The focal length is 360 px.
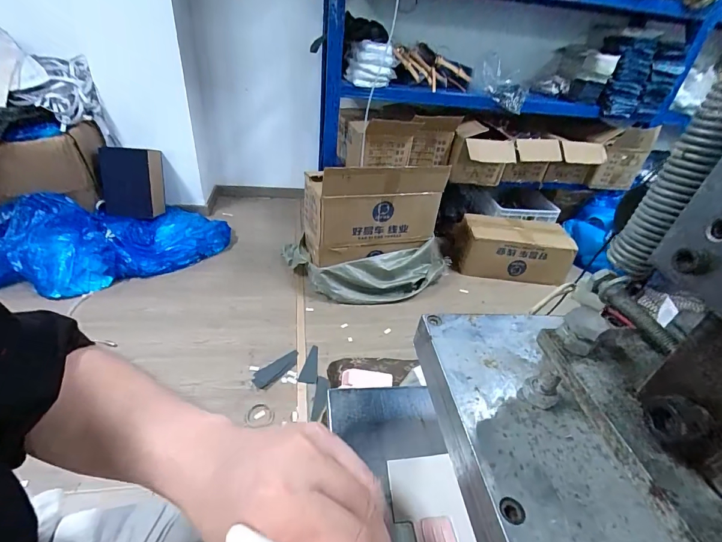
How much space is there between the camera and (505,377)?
0.25 metres

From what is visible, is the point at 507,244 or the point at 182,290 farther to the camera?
the point at 507,244

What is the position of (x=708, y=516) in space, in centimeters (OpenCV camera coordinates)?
(13.2, 9.3, 13.8)

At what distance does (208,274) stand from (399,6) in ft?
4.53

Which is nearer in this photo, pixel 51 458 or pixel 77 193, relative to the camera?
pixel 51 458

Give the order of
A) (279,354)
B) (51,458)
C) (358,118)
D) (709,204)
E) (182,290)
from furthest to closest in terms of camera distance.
(358,118) → (182,290) → (279,354) → (51,458) → (709,204)

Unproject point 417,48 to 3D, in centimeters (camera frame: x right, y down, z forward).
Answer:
(25.2, -99.5, 162.5)

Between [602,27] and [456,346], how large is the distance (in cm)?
174.7

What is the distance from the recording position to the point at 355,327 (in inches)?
63.45

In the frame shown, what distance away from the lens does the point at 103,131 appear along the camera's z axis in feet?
5.90

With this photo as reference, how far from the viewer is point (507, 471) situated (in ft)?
0.64

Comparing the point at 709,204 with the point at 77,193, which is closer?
the point at 709,204

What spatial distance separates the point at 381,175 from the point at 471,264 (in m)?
0.75

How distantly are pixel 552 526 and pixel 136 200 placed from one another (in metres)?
2.42

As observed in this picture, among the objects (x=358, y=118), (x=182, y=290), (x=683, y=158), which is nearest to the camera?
(x=683, y=158)

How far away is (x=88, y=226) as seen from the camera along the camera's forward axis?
1.66 meters

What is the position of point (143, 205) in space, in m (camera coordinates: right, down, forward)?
(-1.281, -0.387, 2.133)

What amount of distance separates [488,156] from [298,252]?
1.03 metres

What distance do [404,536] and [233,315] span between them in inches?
56.95

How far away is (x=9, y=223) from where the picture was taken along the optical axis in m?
1.52

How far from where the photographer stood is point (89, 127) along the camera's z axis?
1.77 m

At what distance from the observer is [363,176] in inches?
55.83

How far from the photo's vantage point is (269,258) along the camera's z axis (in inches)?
76.26
